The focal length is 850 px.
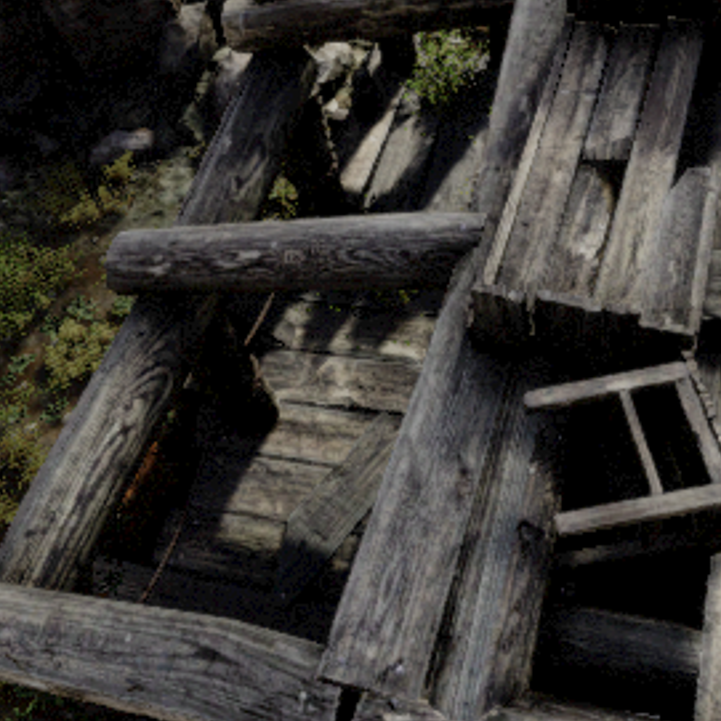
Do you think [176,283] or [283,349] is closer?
[176,283]

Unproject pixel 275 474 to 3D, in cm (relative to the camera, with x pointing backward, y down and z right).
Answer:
(-719, 93, -70)

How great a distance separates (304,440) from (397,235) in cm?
328

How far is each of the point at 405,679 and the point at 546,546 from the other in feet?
2.41

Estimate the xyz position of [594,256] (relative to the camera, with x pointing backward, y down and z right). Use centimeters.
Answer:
(-377, -48, 105)

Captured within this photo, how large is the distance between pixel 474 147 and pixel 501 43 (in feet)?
4.17

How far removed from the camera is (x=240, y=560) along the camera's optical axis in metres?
6.87

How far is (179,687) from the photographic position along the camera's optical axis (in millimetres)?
3407

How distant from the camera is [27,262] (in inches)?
355

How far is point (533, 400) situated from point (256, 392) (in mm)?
3959

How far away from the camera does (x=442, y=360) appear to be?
3809 millimetres

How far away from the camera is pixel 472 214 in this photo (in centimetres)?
425

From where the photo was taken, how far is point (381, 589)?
130 inches

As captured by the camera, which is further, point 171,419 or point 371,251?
point 171,419

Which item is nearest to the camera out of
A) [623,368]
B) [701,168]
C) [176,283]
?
[623,368]

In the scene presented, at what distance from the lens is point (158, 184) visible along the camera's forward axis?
956cm

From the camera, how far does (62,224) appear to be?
9290 millimetres

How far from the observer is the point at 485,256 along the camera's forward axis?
4.08m

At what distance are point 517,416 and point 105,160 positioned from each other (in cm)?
744

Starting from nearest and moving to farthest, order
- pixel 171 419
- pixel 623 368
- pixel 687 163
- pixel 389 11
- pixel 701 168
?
pixel 623 368 → pixel 701 168 → pixel 687 163 → pixel 389 11 → pixel 171 419

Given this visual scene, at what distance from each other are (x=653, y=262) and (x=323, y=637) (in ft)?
12.8

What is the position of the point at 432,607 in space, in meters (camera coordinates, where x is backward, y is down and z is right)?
(-3.24, 0.91, 0.27)

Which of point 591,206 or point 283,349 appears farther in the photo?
point 283,349
